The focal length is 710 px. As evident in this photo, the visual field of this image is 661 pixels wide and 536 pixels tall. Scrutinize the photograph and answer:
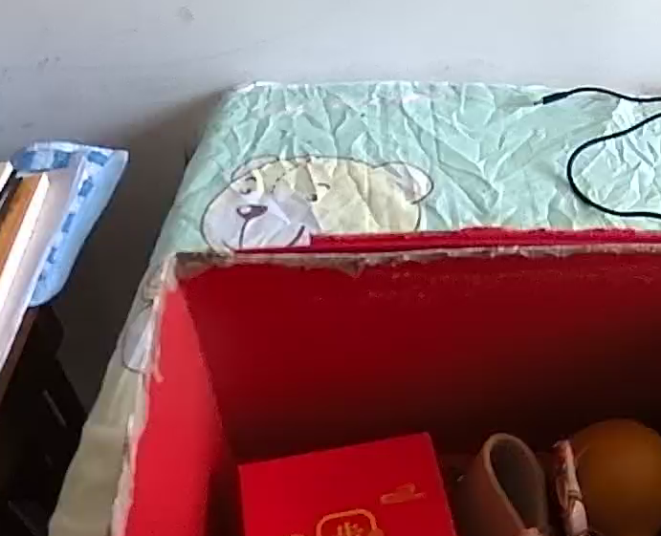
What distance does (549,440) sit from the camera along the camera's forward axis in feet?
1.030

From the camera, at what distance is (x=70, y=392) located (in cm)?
65.2

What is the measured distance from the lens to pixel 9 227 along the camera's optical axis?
18.83 inches

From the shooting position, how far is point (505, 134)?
53.3 cm

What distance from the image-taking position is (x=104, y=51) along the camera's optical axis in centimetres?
57.7

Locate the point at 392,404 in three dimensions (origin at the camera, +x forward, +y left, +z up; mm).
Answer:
(297, -26, -57)

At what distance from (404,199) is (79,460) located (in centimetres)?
26.2

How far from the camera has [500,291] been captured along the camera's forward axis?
0.834 feet

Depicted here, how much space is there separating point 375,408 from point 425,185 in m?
0.226

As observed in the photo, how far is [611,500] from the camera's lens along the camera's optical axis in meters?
0.260

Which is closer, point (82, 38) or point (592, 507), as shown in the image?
point (592, 507)

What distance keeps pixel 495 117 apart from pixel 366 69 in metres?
0.115

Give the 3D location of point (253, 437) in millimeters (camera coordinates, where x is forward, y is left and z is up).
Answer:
(313, 34, -75)

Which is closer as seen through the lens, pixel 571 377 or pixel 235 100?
pixel 571 377

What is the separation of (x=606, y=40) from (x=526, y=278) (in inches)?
15.83

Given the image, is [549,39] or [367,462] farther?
[549,39]

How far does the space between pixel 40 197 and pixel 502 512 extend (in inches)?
15.90

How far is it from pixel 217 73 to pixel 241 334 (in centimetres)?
38.2

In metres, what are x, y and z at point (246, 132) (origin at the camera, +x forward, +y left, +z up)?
(0.546, 0.062, 0.105)

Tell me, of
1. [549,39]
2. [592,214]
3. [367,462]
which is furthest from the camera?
[549,39]

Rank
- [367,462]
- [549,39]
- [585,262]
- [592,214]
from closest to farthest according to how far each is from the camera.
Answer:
[585,262] < [367,462] < [592,214] < [549,39]

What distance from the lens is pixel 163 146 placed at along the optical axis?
25.13 inches

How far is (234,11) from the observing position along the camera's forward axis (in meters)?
0.560
